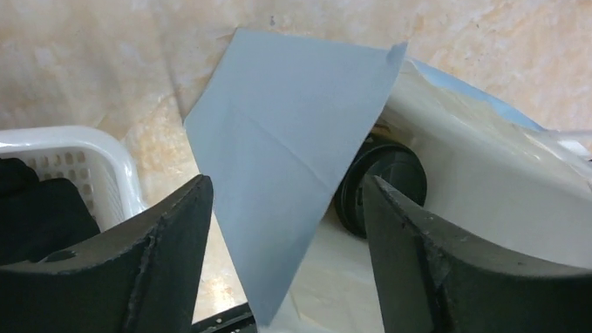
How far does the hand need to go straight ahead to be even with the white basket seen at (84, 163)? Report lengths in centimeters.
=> ~11.8 cm
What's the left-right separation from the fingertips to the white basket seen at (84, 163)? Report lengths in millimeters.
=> Left 183 mm
